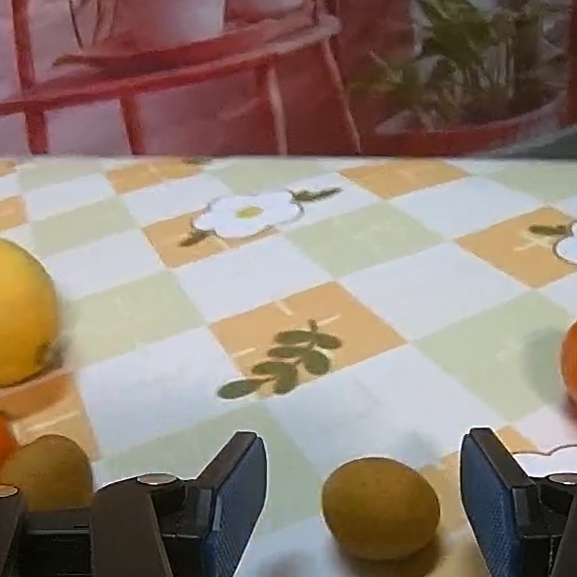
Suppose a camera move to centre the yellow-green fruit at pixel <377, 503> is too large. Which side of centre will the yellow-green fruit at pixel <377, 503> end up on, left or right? left
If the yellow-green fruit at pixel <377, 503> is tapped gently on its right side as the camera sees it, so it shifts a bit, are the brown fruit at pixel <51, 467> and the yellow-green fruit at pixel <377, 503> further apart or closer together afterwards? closer together
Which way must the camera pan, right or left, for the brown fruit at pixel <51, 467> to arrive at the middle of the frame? left
